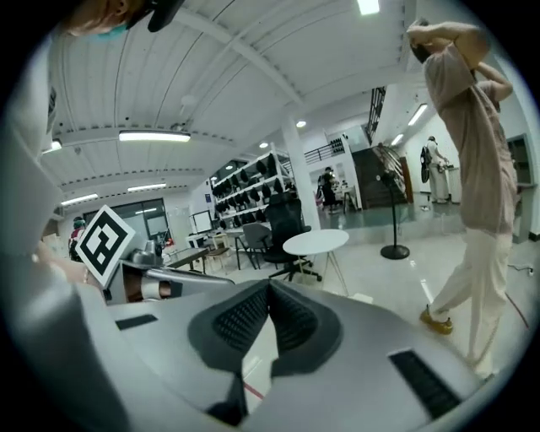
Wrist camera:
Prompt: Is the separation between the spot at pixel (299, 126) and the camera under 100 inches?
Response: no

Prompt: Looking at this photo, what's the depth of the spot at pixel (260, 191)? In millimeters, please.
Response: ~2397 millimeters

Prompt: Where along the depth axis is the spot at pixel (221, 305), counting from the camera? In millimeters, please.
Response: ~74 millimeters

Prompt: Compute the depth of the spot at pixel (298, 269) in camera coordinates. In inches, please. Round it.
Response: ~61 inches

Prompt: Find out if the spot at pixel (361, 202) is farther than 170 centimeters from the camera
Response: yes

